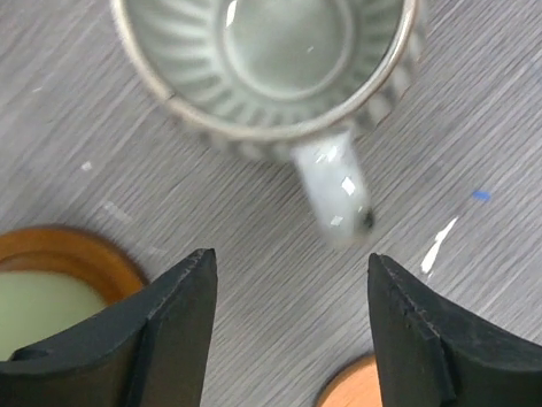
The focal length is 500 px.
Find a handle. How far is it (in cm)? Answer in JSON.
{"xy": [324, 158], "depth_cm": 14.5}
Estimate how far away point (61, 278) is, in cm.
21.9
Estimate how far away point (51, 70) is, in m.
0.226
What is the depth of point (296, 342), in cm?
23.1
